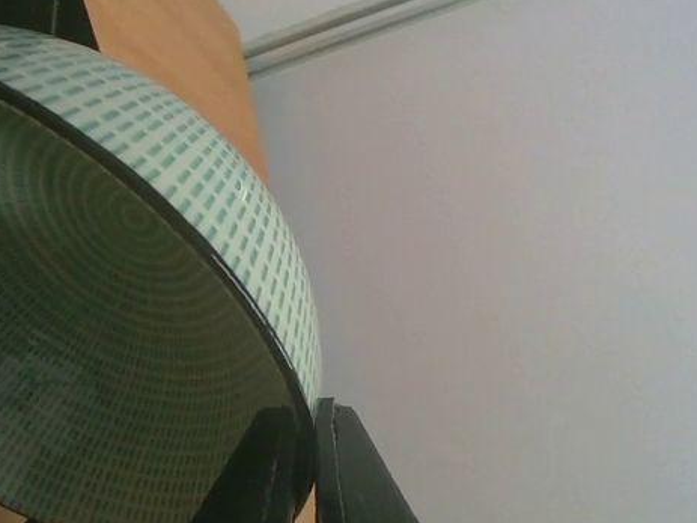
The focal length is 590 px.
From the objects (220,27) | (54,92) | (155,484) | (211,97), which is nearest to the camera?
(54,92)

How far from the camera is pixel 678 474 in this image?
1.587 ft

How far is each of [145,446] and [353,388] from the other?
40.9 centimetres

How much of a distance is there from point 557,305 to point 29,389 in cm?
45.7

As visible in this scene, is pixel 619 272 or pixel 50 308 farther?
pixel 619 272

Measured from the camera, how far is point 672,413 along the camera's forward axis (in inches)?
19.35

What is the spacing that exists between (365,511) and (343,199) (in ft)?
1.711

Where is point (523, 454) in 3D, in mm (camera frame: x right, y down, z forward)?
(143, 158, 507)

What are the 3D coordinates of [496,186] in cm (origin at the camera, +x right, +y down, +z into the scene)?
(13.4, -6.9, 55.0)

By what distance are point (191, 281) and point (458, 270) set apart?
0.431 metres

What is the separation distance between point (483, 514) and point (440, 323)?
160 millimetres

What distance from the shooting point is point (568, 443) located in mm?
502

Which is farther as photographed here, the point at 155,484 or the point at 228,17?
the point at 228,17

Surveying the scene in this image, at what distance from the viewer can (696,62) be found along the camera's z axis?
0.533 m

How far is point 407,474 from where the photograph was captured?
521 mm

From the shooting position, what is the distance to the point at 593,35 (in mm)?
555

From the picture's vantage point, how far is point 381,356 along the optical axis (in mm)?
543

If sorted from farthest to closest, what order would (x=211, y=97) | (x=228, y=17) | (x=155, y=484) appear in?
(x=228, y=17) > (x=211, y=97) > (x=155, y=484)

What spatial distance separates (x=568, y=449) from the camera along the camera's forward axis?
1.646ft

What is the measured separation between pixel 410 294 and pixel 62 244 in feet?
1.408

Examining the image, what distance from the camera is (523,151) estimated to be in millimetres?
551

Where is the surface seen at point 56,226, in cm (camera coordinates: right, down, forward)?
(-6.9, -0.8, 13.5)

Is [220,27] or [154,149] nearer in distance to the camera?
[154,149]
